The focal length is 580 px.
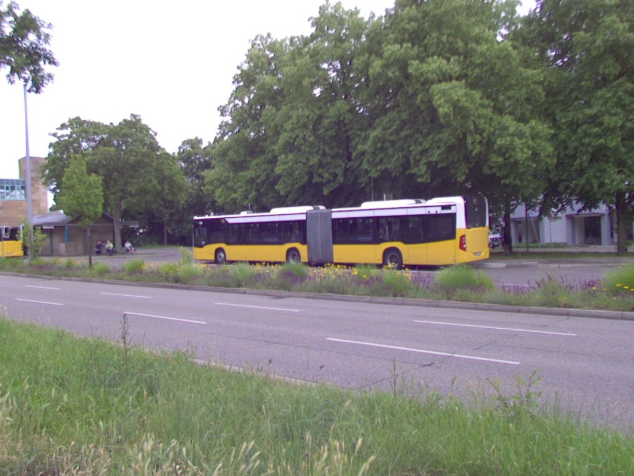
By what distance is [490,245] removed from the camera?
85.2 feet

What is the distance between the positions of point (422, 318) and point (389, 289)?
3.82 metres

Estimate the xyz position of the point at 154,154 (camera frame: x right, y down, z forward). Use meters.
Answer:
(-14.42, -7.20, 49.93)

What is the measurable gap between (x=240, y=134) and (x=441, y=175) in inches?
577

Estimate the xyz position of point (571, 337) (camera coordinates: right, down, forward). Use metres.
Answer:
(4.03, 1.55, 9.65)

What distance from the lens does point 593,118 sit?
27160 mm

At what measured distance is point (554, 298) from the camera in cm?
1349

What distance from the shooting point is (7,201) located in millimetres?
65304

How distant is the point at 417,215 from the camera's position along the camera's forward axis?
2526cm

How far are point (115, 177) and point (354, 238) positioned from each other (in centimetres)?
2881

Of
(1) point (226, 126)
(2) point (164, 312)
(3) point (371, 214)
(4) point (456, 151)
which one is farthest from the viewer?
(1) point (226, 126)

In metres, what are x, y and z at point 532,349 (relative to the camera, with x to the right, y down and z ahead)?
(3.03, 1.54, 8.53)

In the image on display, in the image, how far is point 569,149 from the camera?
2772 cm

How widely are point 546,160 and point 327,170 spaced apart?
11.3 metres

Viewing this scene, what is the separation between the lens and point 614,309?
12.8 meters

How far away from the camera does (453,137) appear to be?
1000 inches

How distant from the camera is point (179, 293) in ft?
64.8

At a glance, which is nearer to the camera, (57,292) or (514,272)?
(57,292)

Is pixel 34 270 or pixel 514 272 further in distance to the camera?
pixel 34 270

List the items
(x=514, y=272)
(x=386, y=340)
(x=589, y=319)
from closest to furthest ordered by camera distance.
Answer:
(x=386, y=340) < (x=589, y=319) < (x=514, y=272)

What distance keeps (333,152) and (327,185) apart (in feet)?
6.97

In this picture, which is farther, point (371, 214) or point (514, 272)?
point (371, 214)

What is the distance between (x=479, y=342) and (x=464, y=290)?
5.90 m
